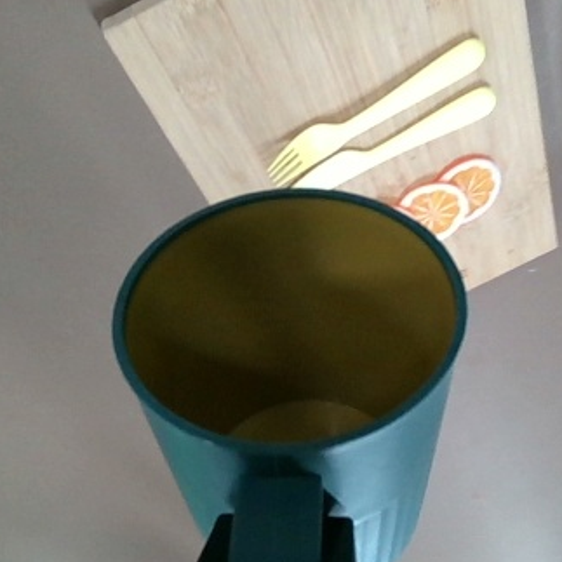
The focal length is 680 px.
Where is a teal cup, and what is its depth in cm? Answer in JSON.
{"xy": [289, 326], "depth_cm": 21.9}
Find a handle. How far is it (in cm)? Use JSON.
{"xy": [463, 58], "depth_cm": 43.0}
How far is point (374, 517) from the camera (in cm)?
16.8
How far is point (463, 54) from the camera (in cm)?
42.8
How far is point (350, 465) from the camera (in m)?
0.147
